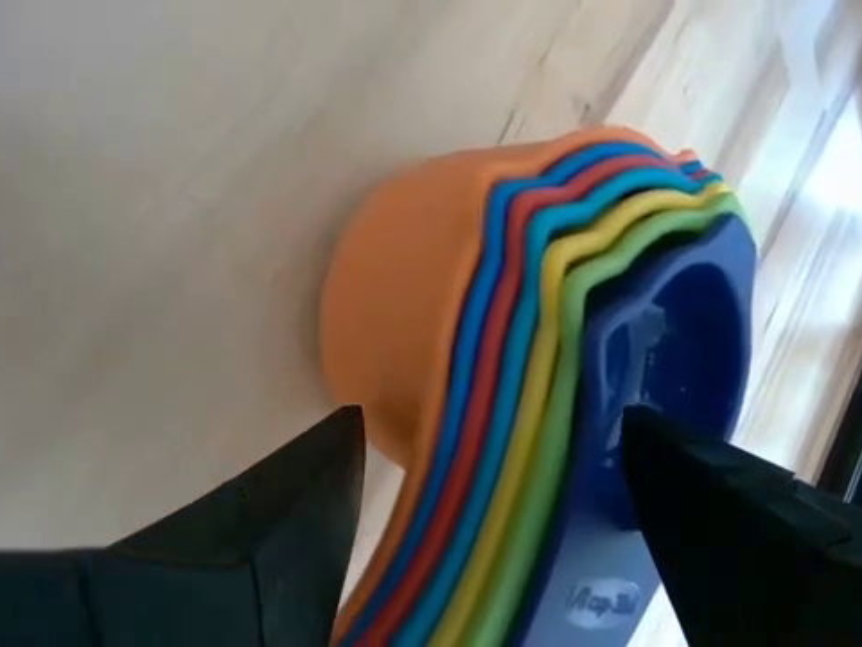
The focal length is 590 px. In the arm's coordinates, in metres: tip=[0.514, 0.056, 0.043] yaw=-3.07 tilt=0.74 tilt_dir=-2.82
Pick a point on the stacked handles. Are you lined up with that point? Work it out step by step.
Stacked handles: pixel (597, 558)
Spot straight below the gripper: (501, 425)
Offset right in the image ≈ 0.002 m
Offset up in the image ≈ -0.018 m
Image right, in the arm's axes = (cos(yaw), sin(yaw)) = (cos(-3.07), sin(-3.07)) = (-0.997, -0.072)
Image up, in the arm's axes = (-sin(yaw), cos(yaw)) = (0.072, -0.997)
Move = offset right × image right + offset up × image up = 0.002 × (-0.997, -0.072) + (-0.018) × (0.072, -0.997) = (-0.003, 0.018) m
New position = tip + move = (0.514, 0.056) + (-0.003, 0.018) = (0.511, 0.074) m
Length of the move = √((-0.003)² + 0.018²) = 0.018 m
Lined up (within 0.02 m)? 0.018 < 0.02, so yes
